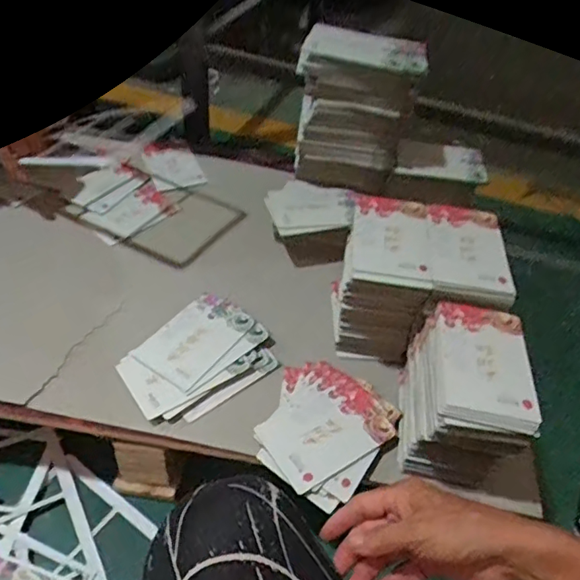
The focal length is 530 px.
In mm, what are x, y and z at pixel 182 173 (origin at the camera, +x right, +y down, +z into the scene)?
(-188, -205, 925)

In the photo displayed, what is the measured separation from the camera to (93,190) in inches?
33.68

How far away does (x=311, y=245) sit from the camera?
764mm

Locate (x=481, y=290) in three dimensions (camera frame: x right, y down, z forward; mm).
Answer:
(203, 0, 556)

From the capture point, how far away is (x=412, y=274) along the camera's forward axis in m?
0.568

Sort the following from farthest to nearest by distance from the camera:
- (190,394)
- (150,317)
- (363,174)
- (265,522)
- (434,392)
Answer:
(363,174) → (150,317) → (190,394) → (434,392) → (265,522)

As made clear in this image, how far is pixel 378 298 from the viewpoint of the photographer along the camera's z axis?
59.8 cm

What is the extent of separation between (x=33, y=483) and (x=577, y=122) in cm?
82.1

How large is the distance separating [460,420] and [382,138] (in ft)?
1.418

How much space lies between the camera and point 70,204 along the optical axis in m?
0.843

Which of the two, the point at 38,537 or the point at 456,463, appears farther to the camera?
the point at 38,537

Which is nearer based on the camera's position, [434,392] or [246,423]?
[434,392]

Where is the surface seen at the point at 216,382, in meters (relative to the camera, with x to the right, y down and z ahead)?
(-0.087, 0.108, 0.619)

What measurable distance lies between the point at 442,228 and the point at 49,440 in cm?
57.4

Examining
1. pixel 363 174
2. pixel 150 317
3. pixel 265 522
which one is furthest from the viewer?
pixel 363 174

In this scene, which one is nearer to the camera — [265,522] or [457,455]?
[265,522]

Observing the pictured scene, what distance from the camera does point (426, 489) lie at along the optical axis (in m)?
0.387

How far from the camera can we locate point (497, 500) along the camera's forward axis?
0.562 metres

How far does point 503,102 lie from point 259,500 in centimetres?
73.1

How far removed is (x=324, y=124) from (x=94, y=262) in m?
0.383

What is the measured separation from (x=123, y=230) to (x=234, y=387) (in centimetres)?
33.8

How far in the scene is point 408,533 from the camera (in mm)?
374

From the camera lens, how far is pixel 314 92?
0.740 metres
